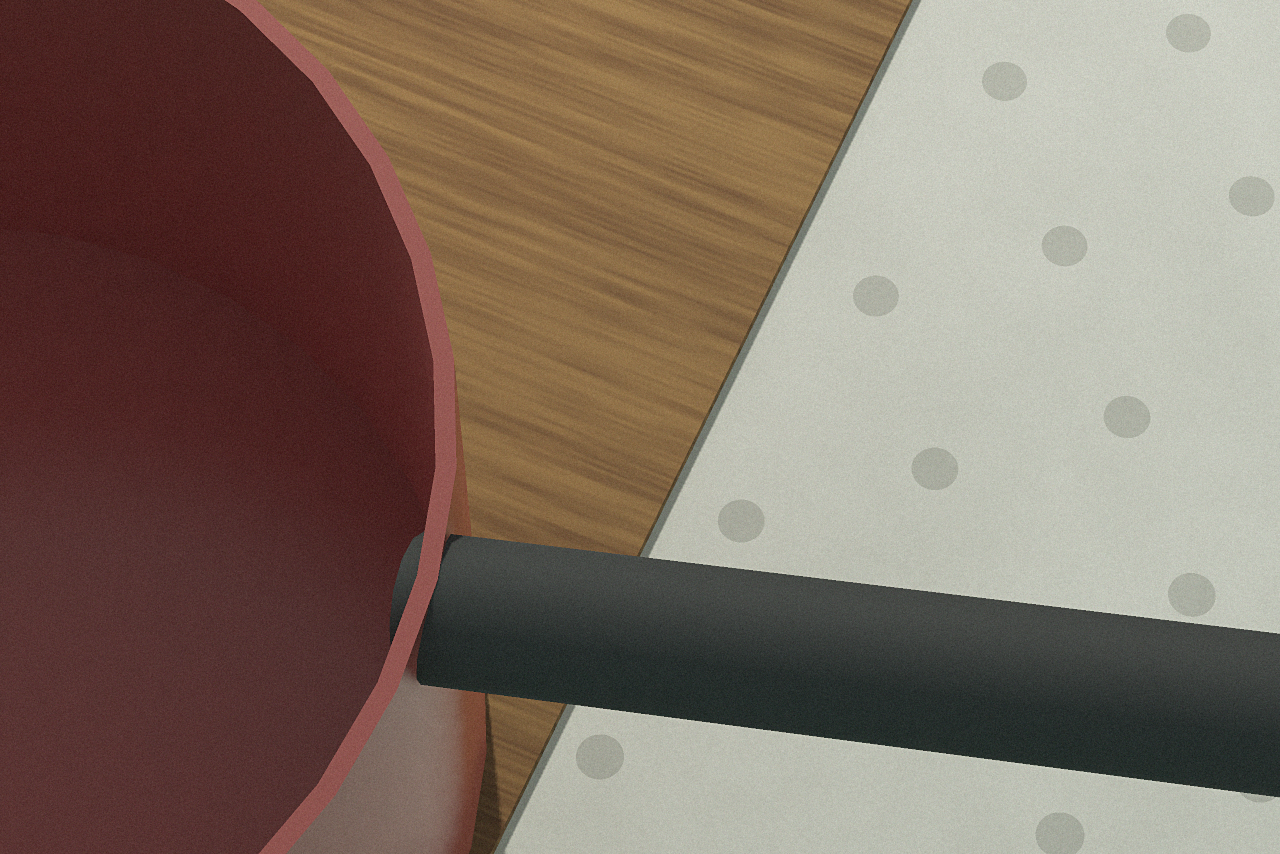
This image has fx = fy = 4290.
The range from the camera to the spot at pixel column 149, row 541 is 29 in.
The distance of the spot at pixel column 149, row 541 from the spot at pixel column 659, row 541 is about 3 in.
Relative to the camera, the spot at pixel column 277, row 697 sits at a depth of 28 in.
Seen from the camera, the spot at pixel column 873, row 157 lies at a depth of 30 in.
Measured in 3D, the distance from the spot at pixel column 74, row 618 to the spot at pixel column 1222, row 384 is 8 in.
